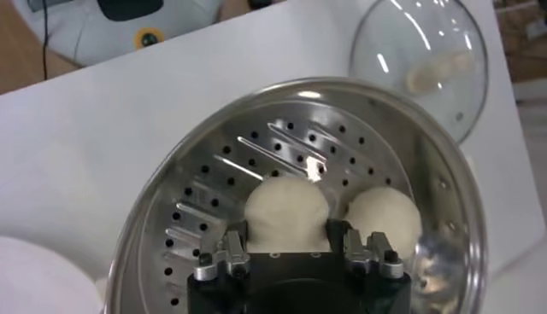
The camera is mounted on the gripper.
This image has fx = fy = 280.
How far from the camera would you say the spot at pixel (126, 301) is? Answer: 21 cm
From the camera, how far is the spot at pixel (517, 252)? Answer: 53 cm
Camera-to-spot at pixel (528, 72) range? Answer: 129 cm
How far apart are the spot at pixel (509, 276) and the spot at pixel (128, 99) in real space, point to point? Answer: 71 cm
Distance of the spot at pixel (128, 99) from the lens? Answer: 35 cm
